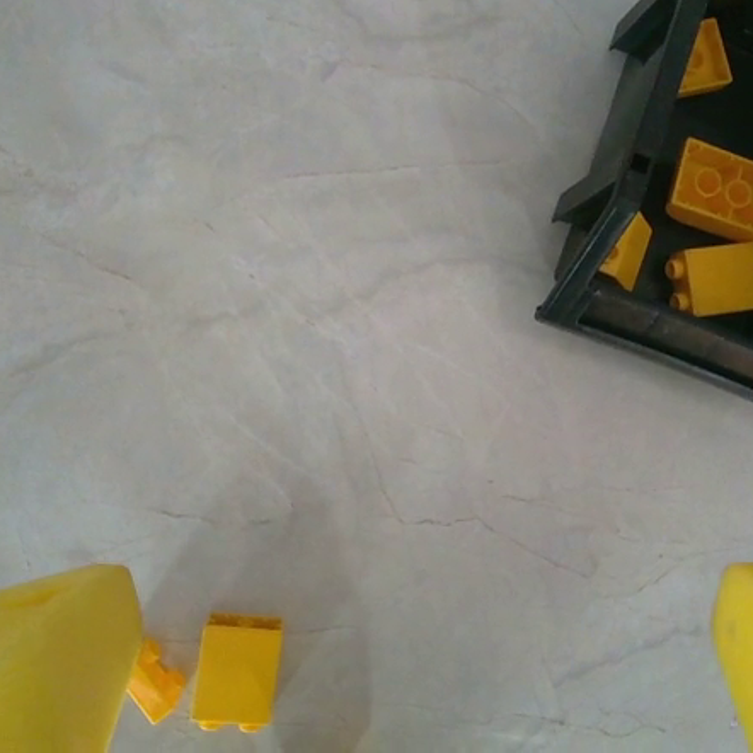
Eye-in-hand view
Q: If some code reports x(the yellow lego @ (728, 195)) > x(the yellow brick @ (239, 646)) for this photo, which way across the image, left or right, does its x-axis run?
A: right
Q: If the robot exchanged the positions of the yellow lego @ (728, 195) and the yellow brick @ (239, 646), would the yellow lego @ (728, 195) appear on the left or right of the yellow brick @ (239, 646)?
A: left
